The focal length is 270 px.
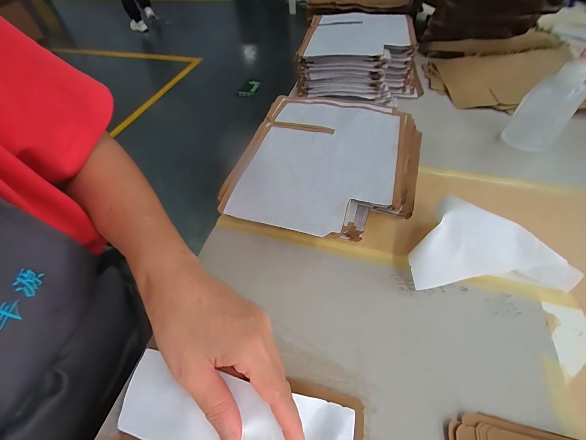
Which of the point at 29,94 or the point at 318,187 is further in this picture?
the point at 318,187

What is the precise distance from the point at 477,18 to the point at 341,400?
0.72 meters

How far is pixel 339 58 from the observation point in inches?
18.18

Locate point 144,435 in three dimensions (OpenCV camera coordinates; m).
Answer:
(-0.111, 0.162, 0.204)

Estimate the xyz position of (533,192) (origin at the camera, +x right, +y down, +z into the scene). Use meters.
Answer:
(0.321, -0.037, 0.362)

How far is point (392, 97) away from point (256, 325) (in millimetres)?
502

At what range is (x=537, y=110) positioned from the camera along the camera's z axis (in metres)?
0.39

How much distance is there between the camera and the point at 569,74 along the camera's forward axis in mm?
348

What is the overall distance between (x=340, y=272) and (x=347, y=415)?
131mm

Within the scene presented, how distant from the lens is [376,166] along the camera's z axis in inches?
13.17

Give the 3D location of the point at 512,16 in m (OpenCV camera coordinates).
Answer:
(0.447, -0.412, 0.552)

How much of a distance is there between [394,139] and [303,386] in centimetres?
31.1

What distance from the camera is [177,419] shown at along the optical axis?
0.670 ft

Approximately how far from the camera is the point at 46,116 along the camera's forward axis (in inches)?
7.97

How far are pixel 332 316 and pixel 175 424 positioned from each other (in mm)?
157

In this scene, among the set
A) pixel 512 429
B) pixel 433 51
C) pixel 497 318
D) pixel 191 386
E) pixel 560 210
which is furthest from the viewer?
pixel 433 51

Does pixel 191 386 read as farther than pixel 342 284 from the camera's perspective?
No

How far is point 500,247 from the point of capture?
289 millimetres

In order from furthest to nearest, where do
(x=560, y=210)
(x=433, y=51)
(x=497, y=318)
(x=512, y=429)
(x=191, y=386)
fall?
1. (x=433, y=51)
2. (x=560, y=210)
3. (x=497, y=318)
4. (x=512, y=429)
5. (x=191, y=386)

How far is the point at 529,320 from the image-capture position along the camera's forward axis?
26.3 centimetres

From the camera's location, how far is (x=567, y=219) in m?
0.35

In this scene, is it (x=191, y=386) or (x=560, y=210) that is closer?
(x=191, y=386)

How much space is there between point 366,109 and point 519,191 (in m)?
0.24
